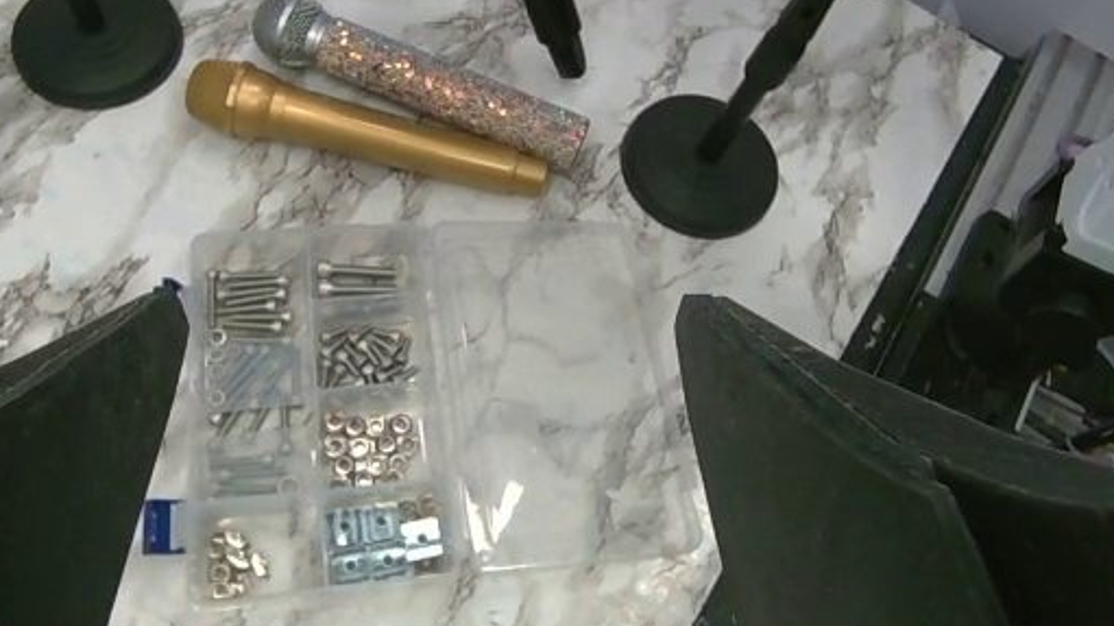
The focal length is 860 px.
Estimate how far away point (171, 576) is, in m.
0.439
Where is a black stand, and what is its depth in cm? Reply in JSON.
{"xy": [696, 162], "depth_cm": 58.1}
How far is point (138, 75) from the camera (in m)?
0.562
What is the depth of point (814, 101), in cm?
64.1
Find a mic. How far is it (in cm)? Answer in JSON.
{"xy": [299, 35], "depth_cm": 55.9}
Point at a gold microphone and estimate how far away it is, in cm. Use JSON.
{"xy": [240, 101], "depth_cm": 52.9}
